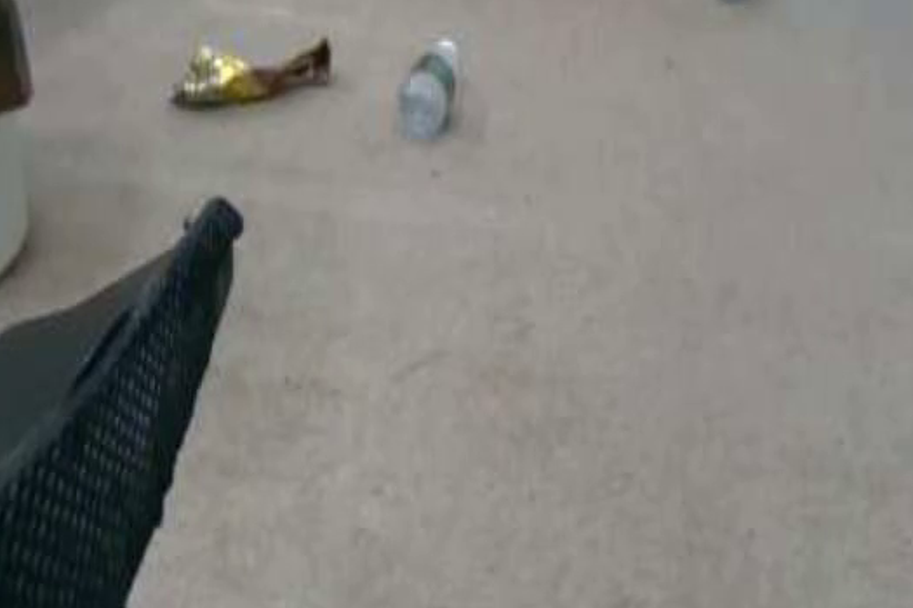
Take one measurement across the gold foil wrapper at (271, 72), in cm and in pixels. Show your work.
Actual size ≈ 17.5 cm
Edge pixels: (182, 78), (329, 69)
Size in the image = √((329 - 182)² + (78 - 69)²) = 147 px
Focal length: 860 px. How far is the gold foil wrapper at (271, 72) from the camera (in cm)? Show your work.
Depth = focal length × actual size / size in the image = 860 × 17.5 / 147 = 102.4 cm
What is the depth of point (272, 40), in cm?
116.4
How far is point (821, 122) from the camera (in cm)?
110.9
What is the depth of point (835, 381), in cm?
72.5
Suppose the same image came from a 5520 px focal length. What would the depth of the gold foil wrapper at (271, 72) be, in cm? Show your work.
Depth = focal length × actual size / size in the image = 5520 × 17.5 / 147 = 657.1 cm
